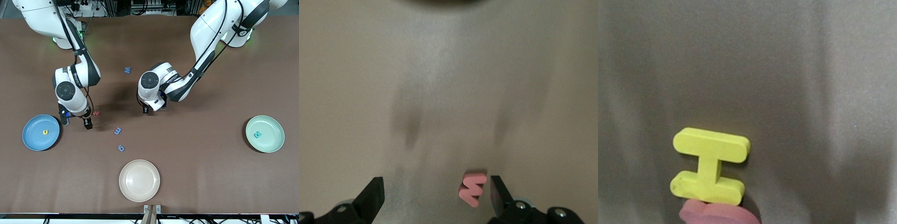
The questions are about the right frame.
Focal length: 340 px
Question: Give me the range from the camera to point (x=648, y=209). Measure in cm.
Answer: 16.0 cm.

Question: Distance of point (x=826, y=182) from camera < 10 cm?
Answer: No.

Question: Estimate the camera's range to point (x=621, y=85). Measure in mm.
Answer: 151 mm.

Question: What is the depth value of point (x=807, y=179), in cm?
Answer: 14.3 cm.

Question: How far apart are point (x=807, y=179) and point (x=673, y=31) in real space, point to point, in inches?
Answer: 3.3 in.

